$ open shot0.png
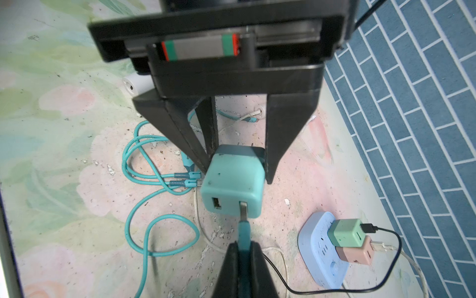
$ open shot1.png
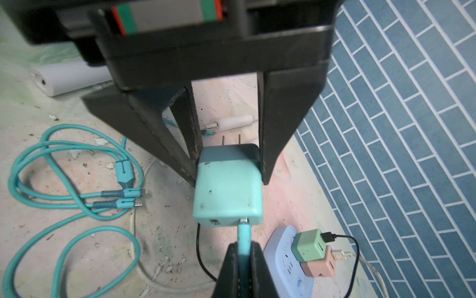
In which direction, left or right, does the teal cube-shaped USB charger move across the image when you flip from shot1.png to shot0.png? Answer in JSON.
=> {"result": "right"}
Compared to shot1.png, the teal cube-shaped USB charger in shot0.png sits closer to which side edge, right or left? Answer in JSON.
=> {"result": "right"}
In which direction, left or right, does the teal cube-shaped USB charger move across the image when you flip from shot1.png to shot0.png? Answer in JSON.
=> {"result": "right"}
